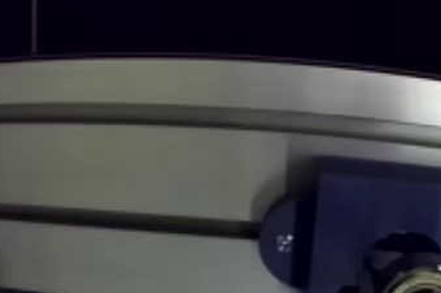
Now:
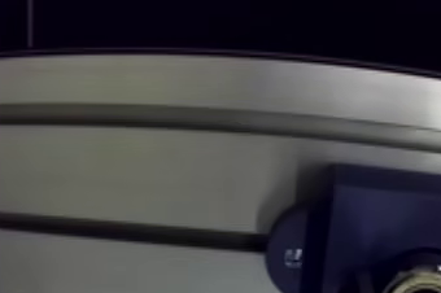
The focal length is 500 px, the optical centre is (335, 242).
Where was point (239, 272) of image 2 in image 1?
[234, 258]
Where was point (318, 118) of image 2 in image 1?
[306, 115]
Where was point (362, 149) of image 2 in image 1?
[347, 143]
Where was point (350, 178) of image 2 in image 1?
[335, 168]
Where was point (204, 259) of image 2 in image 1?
[203, 247]
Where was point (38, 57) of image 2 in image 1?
[51, 62]
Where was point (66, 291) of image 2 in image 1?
[75, 278]
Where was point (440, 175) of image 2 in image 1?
[419, 166]
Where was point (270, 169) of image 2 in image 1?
[263, 162]
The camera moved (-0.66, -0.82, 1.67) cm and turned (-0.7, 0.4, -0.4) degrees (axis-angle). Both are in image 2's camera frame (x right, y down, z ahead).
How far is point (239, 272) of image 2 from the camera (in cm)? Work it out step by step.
Match in image 1: (234, 258)
Lens distortion: small
Corrected for the turn = (234, 258) rotated by (0.7, -0.4, 0.4) degrees = (230, 251)
Parallax in y = 251 - 272 = -21 px
Pixels from centre = 251 - 242 = 9 px
Depth = (focal length * move down - pixels from centre * move ahead) / parallax = (500 * (-0.82) - 9 * 1.67) / (-21) = (-410 - 15.03) / (-21) = -425.03 / (-21) = 20.2 cm
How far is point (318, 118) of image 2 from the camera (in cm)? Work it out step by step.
Match in image 1: (306, 115)
Lens distortion: small
Corrected for the turn = (306, 115) rotated by (0.7, -0.4, 0.4) degrees = (303, 108)
Parallax in x = 303 - 318 = -15 px
Pixels from centre = 303 - 335 = -32 px
Depth = (focal length * move right - pixels from centre * move ahead) / parallax = (500 * (-0.66) - (-32) * 1.67) / (-15) = (-330 - (-53.44)) / (-15) = -276.56 / (-15) = 18.4 cm
